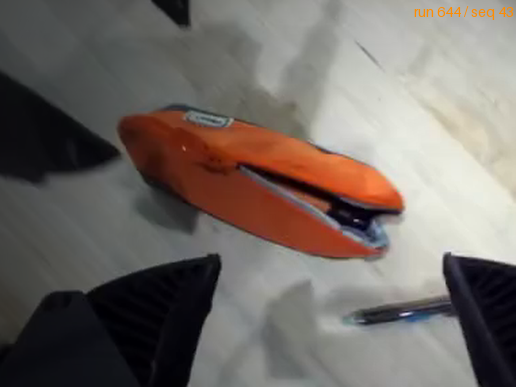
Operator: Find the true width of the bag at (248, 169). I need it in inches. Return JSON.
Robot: {"value_in": 3.2}
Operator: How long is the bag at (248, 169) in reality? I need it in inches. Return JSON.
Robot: {"value_in": 8.7}
